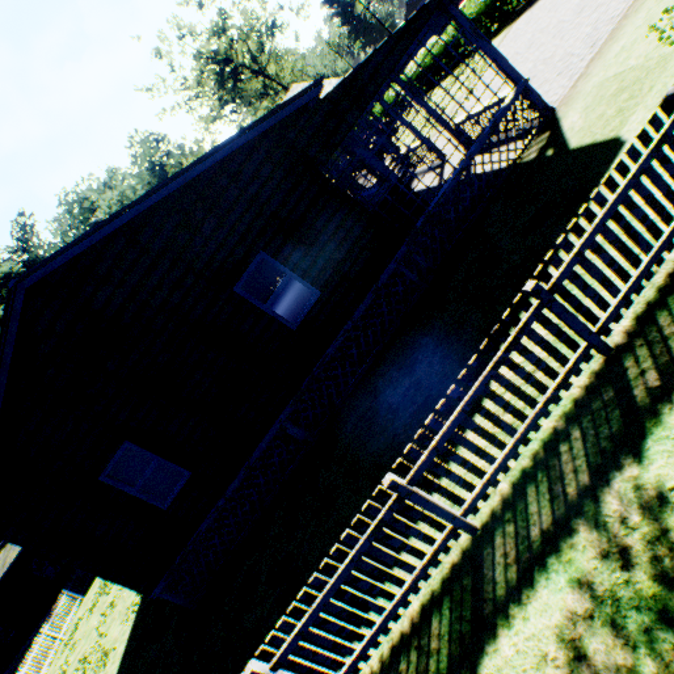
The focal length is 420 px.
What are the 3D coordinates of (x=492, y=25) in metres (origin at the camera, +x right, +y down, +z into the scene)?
(8.22, -16.45, 20.84)

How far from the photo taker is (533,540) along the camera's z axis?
4.13m

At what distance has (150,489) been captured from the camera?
43.4 feet

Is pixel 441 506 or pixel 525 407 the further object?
pixel 525 407

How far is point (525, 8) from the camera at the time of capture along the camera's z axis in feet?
59.7

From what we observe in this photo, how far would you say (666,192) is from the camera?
4257 mm

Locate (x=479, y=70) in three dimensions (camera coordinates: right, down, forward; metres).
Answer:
(6.76, -12.66, 18.85)

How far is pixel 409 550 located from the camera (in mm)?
4761

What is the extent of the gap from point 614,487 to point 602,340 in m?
1.56

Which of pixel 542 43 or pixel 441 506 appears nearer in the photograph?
pixel 441 506

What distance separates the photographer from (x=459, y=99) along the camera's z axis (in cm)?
1882

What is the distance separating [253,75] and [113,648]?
52.6 metres

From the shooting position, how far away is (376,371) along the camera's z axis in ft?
31.1

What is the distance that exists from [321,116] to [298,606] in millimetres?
7918

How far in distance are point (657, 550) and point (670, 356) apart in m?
1.79

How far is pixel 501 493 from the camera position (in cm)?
476

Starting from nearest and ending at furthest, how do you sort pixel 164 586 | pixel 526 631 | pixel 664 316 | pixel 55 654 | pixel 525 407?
pixel 526 631, pixel 664 316, pixel 525 407, pixel 164 586, pixel 55 654

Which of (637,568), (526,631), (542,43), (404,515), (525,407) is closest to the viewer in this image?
(637,568)

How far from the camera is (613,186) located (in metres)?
4.14

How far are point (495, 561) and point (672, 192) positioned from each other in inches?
172

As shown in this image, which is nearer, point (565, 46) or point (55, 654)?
point (565, 46)

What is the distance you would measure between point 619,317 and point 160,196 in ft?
25.1

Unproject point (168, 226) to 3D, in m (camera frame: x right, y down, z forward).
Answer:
(-3.35, -2.25, 8.50)
